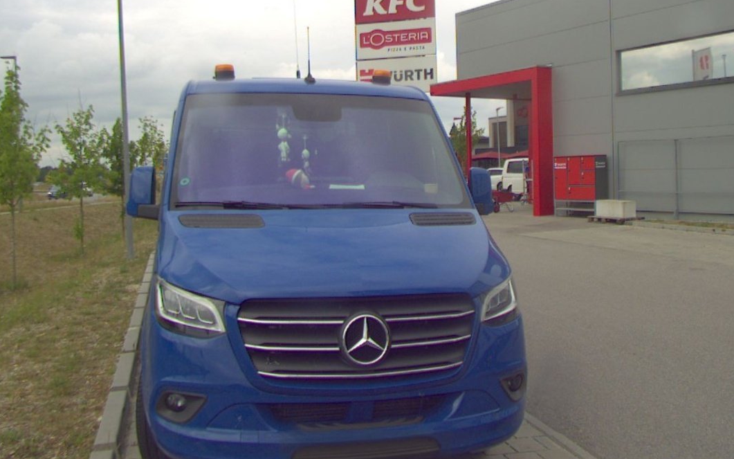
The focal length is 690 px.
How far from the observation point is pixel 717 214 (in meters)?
17.1

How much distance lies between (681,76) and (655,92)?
2.37 ft

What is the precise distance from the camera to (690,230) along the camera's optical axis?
14730mm

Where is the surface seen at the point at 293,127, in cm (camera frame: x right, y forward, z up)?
(-47, 431, 63)

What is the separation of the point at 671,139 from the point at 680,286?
33.7ft

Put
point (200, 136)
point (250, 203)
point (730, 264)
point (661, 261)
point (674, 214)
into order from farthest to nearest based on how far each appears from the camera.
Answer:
point (674, 214)
point (661, 261)
point (730, 264)
point (200, 136)
point (250, 203)

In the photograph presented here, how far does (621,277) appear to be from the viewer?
30.9ft

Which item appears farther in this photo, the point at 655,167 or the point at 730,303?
the point at 655,167

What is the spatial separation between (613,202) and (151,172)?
15.6m

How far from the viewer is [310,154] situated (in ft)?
13.7

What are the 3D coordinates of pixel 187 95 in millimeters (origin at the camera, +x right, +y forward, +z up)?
(-1141, 4258, 818)

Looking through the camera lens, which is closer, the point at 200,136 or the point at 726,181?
the point at 200,136

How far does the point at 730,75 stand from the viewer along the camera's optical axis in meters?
16.5

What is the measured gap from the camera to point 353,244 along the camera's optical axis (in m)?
3.23

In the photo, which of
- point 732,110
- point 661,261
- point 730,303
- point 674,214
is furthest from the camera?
point 674,214

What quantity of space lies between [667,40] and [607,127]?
2688mm

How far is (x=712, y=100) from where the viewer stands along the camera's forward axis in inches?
662

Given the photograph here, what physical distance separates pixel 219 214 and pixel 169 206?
0.48 metres

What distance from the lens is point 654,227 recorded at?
51.0 feet

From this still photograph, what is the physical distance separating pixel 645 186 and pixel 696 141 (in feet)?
5.85

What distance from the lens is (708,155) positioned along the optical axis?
55.9 feet

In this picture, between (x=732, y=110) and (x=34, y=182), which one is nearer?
(x=732, y=110)

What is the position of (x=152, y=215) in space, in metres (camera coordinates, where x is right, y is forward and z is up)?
(-1.26, 3.98, 0.08)
